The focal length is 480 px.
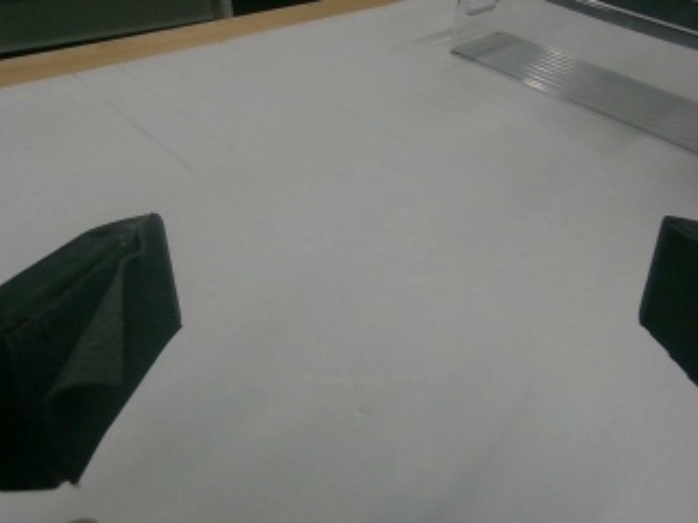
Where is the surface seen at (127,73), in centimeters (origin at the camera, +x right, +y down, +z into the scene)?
(-16.3, -14.0, 36.4)

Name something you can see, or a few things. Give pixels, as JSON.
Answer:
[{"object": "clear tray", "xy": [624, 92]}]

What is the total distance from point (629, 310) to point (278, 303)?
16.2 cm

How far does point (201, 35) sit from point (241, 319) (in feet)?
1.169

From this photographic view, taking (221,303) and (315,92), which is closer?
(221,303)

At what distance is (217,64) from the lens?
384 millimetres

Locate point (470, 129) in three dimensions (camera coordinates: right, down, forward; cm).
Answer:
(8.6, -9.3, 32.9)

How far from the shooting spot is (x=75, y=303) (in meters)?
0.067

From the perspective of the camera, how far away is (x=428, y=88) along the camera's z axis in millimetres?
374

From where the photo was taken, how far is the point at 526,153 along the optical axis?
0.310 metres

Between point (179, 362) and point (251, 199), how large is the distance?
0.343ft

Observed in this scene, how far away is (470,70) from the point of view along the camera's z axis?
406 millimetres

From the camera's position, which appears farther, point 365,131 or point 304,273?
point 365,131

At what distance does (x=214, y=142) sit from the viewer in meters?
0.300

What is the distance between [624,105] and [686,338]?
13.29 inches

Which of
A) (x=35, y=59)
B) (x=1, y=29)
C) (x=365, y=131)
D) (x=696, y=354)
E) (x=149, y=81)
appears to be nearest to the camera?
(x=696, y=354)

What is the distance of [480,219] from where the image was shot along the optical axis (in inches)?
10.09

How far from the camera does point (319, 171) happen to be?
0.282m
